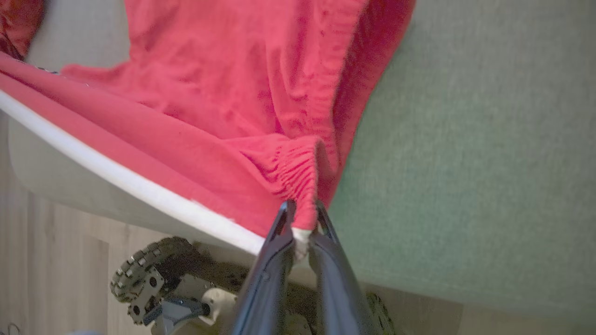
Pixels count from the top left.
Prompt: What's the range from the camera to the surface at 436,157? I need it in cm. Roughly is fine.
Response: 14 cm

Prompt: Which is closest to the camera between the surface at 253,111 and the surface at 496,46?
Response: the surface at 496,46

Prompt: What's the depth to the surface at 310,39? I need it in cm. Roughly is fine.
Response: 16 cm

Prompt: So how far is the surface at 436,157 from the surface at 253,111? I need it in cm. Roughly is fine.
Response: 13 cm

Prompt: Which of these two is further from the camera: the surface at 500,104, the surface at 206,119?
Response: the surface at 206,119

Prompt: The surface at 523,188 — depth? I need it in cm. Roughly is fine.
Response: 12 cm

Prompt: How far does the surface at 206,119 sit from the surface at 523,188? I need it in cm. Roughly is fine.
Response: 22 cm

